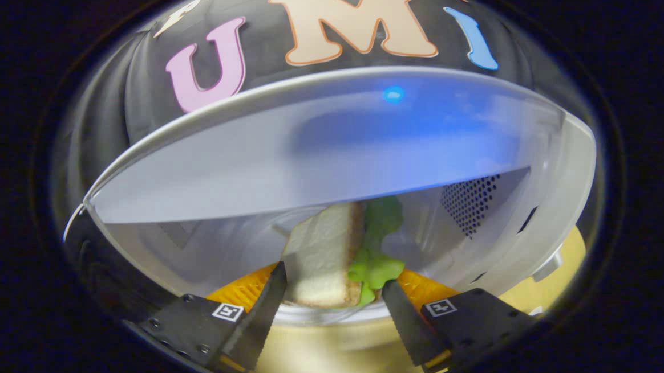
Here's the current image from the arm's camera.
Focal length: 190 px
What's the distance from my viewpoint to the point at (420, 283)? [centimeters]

Somewhere near 9.6 centimeters.

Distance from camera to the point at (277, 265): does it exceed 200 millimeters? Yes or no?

No.

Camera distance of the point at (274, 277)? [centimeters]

Around 11.1 centimeters.

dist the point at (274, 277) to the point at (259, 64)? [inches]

Looks like 18.0 inches.

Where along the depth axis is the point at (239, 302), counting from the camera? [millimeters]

I'd estimate 76 millimeters.

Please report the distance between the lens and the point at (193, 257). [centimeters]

The point at (193, 257) sits about 14.4 centimeters away.

